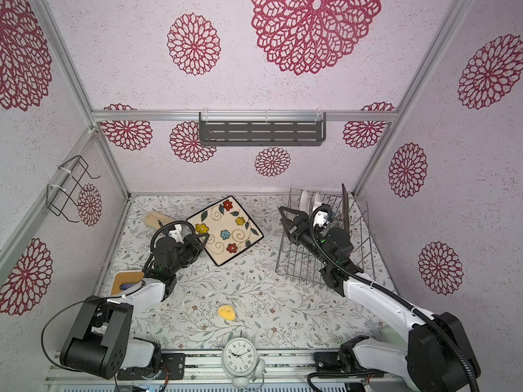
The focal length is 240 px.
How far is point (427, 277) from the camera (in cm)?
85.0
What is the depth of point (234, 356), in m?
0.73
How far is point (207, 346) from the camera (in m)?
0.80
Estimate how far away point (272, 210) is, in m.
1.18
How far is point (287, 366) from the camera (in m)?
0.77
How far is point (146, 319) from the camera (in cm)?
84.9
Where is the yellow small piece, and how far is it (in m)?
(226, 311), 0.843 m
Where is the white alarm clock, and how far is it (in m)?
(240, 359), 0.734 m
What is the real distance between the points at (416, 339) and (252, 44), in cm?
88.2
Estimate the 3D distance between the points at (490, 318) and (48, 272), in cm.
126.1
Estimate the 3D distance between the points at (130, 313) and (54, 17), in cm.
87.9
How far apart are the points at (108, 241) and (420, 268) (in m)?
1.27
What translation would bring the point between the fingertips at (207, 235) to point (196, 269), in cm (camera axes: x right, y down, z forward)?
-5.3, 14.6, 11.1
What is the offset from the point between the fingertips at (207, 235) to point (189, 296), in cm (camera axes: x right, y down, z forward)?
-7.1, 23.2, 3.9
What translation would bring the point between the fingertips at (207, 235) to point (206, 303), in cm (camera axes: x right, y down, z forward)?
-0.5, 25.2, 2.4
